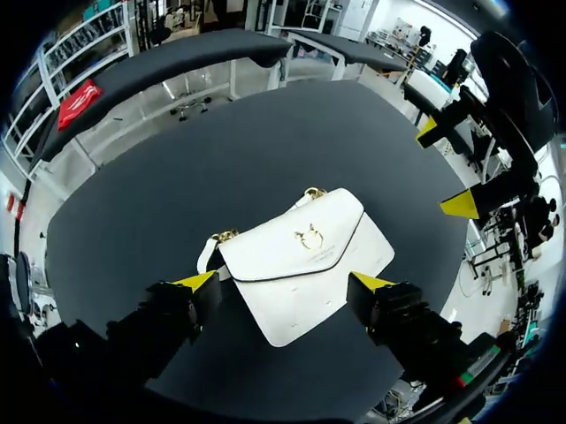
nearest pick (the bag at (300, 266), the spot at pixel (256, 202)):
bag at (300, 266)
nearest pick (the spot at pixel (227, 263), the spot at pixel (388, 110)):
spot at pixel (227, 263)
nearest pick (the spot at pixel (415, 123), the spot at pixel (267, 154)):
spot at pixel (267, 154)
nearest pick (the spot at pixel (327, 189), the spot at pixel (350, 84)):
spot at pixel (327, 189)
